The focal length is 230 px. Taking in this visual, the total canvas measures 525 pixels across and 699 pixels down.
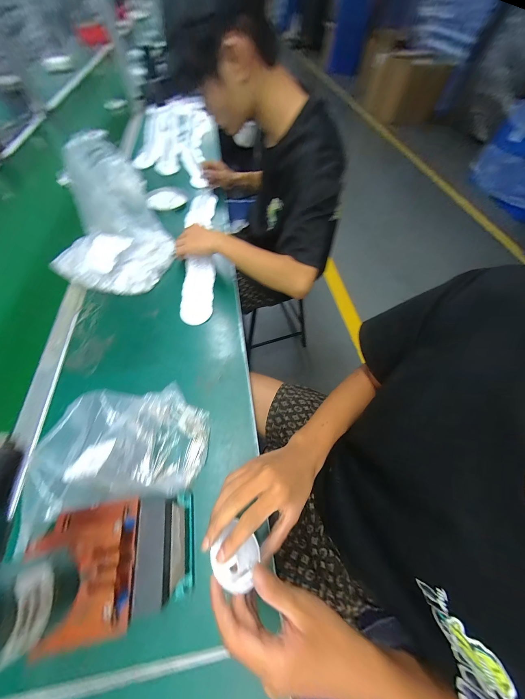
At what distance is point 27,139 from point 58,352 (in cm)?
125.9

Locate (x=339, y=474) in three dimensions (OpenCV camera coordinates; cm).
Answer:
(12.9, 20.9, 38.9)

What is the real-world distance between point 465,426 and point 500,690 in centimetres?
17.6

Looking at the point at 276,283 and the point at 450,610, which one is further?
the point at 276,283

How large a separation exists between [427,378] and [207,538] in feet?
0.967

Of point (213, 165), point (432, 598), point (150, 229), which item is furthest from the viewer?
point (213, 165)

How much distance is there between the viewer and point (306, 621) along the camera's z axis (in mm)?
209

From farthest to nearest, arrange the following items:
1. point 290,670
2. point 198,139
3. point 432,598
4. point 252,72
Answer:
point 198,139 > point 252,72 > point 432,598 > point 290,670

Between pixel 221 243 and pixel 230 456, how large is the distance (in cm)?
43.2

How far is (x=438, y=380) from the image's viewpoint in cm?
24.6

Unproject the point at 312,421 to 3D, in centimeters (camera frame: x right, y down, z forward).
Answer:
(8.1, 11.6, 37.5)

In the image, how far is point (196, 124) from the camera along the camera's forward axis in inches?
41.52

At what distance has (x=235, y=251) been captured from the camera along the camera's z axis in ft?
1.678

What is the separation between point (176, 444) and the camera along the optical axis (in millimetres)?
375

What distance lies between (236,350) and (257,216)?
467 mm

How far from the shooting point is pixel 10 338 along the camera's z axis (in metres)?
0.545

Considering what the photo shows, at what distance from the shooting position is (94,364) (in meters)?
0.438

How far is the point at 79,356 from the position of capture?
1.469 ft

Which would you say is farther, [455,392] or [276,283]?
[276,283]

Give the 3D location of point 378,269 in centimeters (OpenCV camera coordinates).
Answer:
(59.4, -41.1, 119.3)

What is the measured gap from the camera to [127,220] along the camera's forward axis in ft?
1.822

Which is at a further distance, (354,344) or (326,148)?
(354,344)

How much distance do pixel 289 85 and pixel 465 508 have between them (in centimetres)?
71.3
